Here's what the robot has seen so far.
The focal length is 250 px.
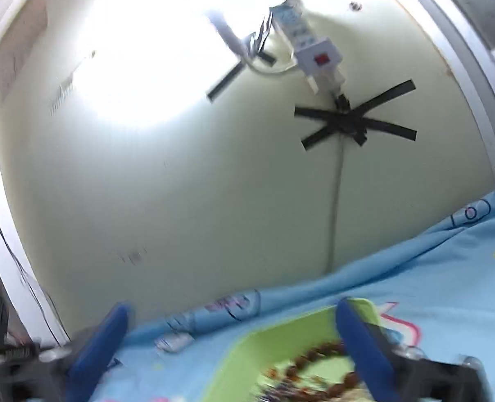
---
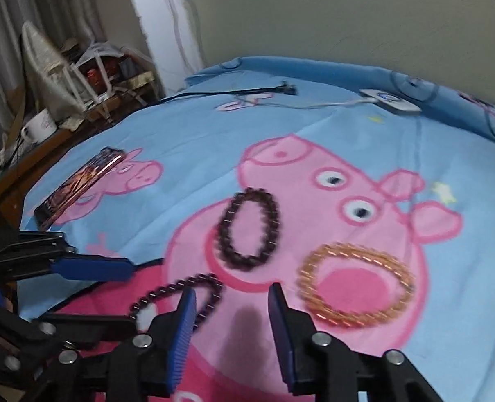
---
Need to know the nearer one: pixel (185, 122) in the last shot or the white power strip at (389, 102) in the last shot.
white power strip at (389, 102) in the last shot
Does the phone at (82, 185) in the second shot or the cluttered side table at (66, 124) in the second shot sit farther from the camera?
cluttered side table
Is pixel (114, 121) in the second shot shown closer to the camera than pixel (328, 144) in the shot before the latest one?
No
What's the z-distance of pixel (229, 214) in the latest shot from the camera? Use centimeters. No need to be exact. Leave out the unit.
20
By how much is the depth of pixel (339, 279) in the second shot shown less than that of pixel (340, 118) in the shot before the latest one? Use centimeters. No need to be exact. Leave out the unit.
23
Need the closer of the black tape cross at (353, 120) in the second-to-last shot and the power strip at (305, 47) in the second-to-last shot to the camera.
power strip
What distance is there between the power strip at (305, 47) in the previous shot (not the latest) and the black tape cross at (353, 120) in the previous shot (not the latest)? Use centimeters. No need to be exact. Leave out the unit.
13
